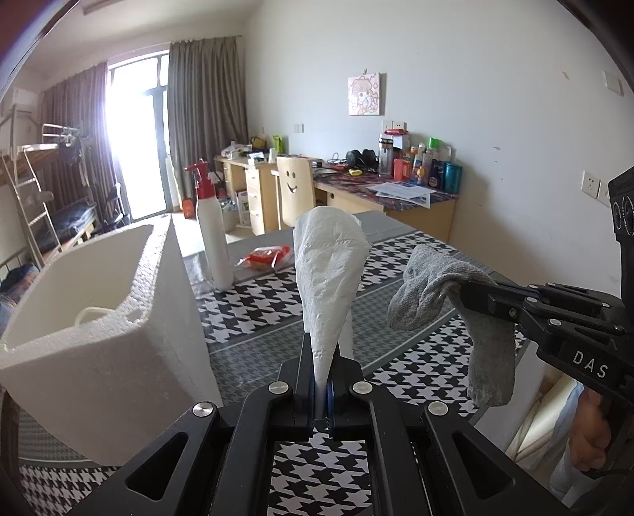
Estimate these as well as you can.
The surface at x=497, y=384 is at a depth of 5 inches.
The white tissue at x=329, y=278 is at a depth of 5 inches.
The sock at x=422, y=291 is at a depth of 6 inches.
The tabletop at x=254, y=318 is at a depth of 13 inches.
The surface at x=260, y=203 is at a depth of 72 inches.
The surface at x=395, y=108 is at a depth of 44 inches.
